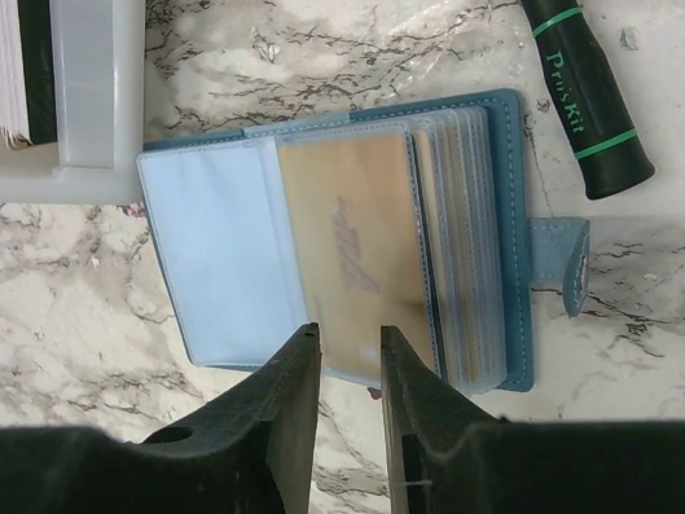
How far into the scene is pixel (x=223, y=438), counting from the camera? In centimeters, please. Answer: 7.2 centimeters
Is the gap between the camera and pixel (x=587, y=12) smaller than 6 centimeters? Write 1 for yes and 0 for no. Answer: 0
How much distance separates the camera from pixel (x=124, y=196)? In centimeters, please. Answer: 20.7 centimeters
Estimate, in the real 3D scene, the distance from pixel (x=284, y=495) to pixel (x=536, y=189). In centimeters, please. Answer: 11.7 centimeters
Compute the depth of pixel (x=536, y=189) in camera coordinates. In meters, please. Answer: 0.158 meters
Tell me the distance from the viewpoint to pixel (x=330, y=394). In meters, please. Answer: 0.228 meters
